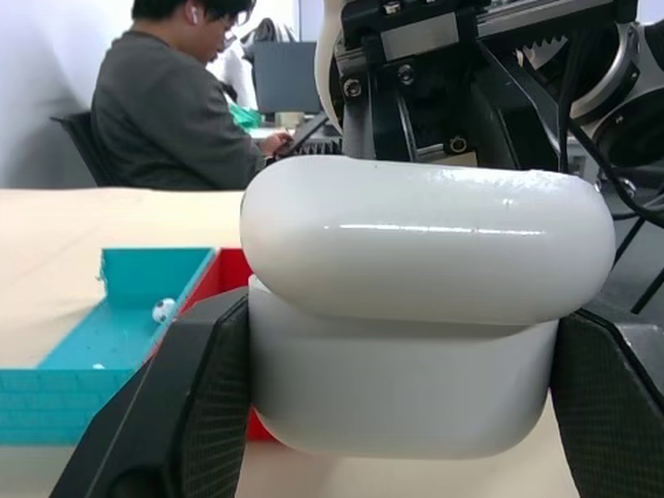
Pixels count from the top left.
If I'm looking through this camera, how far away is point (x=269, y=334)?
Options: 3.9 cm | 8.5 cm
8.5 cm
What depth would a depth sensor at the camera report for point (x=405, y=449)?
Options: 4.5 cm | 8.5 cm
8.5 cm
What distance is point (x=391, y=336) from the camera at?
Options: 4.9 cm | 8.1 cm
8.1 cm
